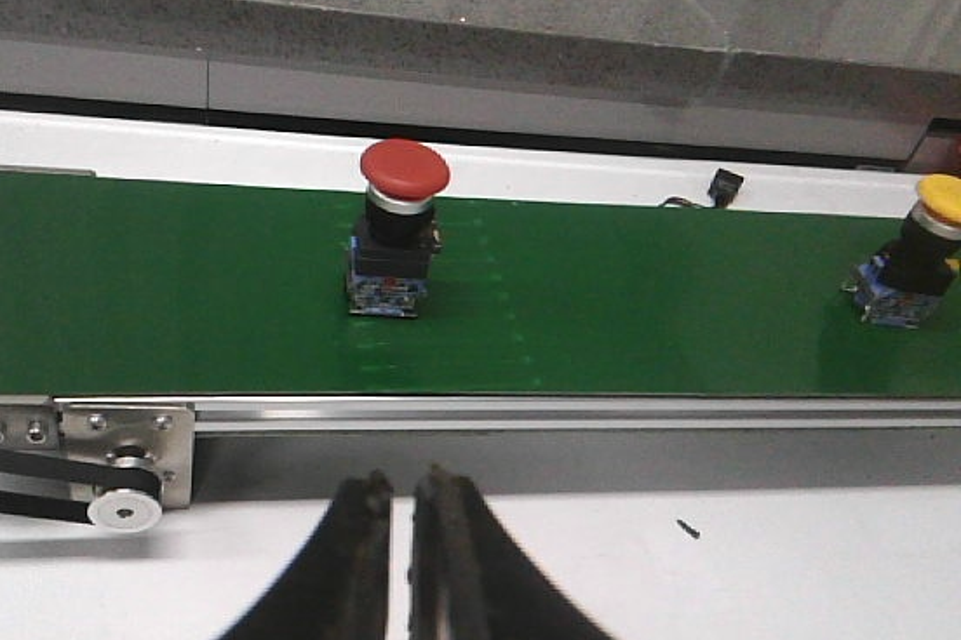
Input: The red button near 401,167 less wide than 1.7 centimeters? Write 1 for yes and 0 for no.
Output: 0
